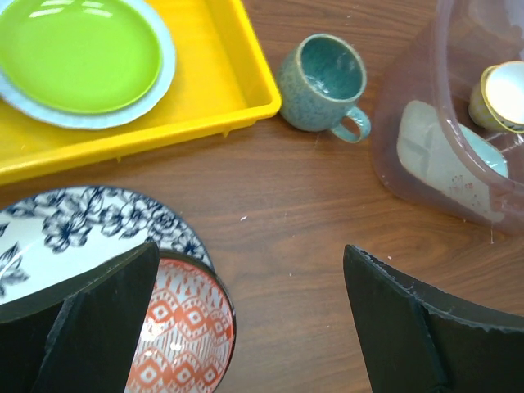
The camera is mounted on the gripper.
Question: gap between jaw tips and the tray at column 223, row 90? A rough figure will do.
Answer: 315 millimetres

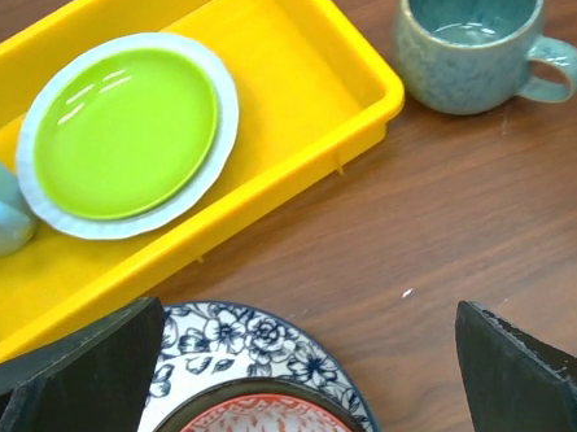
Question: gap between jaw tips and the grey-green mug at column 472, row 3? A rough figure will do.
Answer: 338 millimetres

